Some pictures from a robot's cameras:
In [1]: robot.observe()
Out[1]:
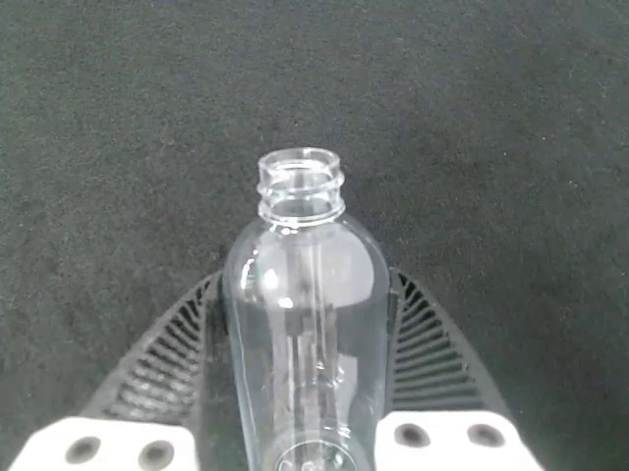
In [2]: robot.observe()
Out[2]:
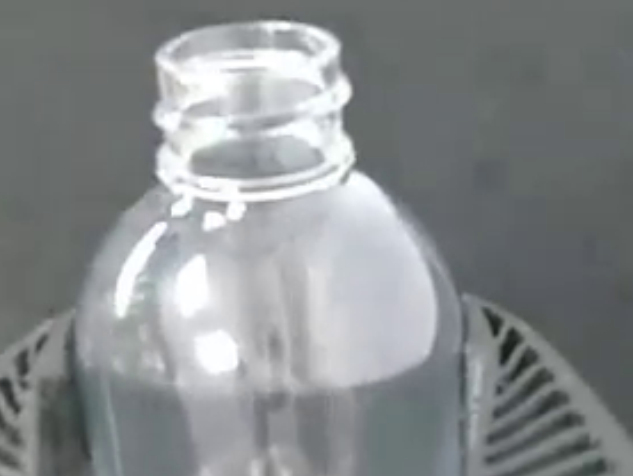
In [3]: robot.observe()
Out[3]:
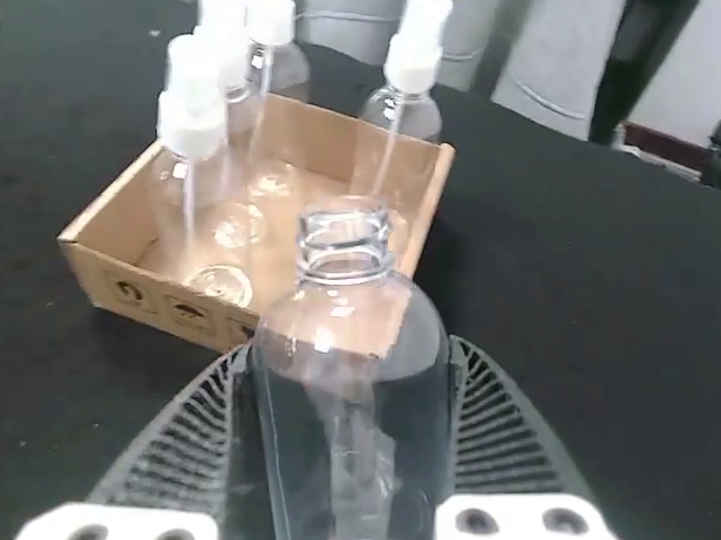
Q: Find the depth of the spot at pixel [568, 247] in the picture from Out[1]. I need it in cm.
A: 20.4 centimetres
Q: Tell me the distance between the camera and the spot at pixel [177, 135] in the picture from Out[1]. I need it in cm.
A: 23.2 centimetres
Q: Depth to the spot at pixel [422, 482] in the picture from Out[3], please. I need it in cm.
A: 11.8 centimetres
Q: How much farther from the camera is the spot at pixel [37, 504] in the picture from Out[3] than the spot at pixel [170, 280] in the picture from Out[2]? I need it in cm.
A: 10.4 centimetres
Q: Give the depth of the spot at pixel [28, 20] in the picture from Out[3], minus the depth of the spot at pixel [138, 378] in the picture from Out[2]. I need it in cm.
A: 30.5 centimetres
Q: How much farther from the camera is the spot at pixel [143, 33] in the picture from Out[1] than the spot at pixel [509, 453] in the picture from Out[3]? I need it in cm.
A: 16.0 centimetres
